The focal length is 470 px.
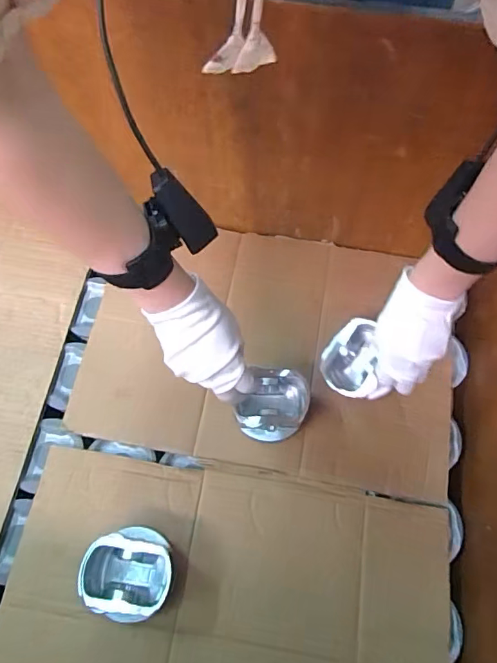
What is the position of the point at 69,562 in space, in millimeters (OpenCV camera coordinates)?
(-201, 260, 534)

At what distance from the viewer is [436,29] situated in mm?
409

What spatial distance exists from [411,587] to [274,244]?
0.482 metres

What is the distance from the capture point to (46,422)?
62.0 centimetres

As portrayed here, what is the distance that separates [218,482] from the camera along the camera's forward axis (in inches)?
23.09

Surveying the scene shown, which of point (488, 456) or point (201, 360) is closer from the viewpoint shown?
point (201, 360)

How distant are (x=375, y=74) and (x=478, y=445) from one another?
43.9 centimetres

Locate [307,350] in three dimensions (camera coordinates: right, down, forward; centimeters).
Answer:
(8.2, 2.6, 65.8)

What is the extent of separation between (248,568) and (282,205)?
18.37 inches

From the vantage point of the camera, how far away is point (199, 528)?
564mm

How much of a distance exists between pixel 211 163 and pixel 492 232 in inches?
14.35

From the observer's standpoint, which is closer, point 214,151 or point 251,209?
point 214,151

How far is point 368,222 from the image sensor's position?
660mm

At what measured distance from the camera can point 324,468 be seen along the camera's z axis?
593 mm

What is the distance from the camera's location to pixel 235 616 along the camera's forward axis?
0.525 meters

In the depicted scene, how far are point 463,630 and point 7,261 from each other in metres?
0.750

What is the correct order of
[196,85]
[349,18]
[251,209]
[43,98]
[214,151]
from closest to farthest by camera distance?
[43,98] < [349,18] < [196,85] < [214,151] < [251,209]

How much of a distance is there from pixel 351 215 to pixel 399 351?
0.767 ft

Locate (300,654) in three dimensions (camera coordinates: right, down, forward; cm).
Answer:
(5.6, 34.7, 50.9)

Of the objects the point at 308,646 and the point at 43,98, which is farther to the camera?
the point at 308,646

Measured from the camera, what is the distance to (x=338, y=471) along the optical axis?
59.0 centimetres

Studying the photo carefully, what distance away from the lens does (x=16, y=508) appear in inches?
22.61

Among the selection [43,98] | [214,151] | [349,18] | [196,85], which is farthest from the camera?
[214,151]
